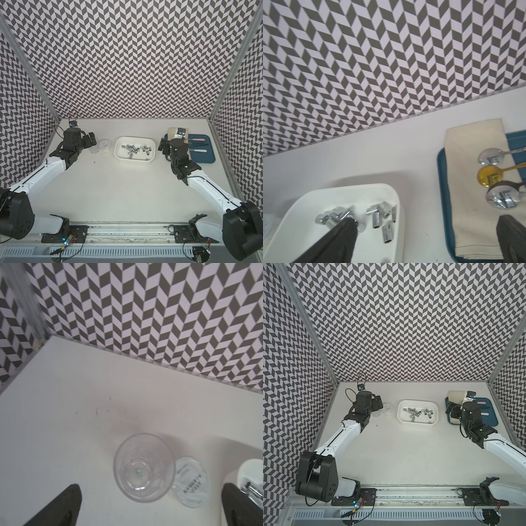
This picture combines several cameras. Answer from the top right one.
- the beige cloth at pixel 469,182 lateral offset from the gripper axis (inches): 4.2 to the right
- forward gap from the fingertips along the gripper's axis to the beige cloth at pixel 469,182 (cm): 16.6
